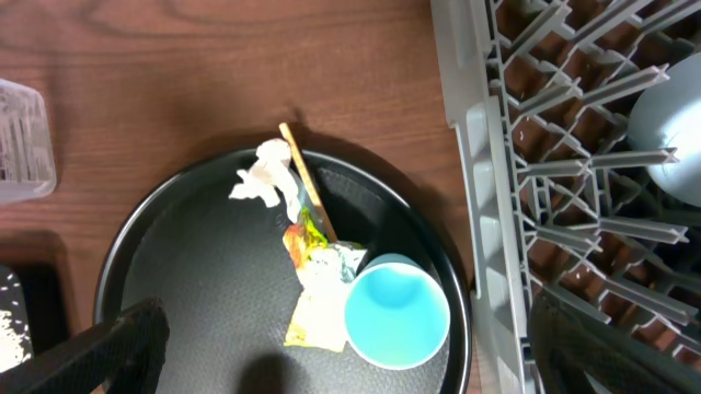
Prompt: To shrink the gap between the chopstick seen at (x=286, y=131) and the light blue cup seen at (x=398, y=311), which way in the picture should the chopstick seen at (x=286, y=131) be slid, left or right?
Response: Right.

Prompt: Which way would a fan aimed from the light blue cup seen at (x=398, y=311) at the chopstick seen at (x=286, y=131) push the air, right or left as seen by the camera?
Response: Left.

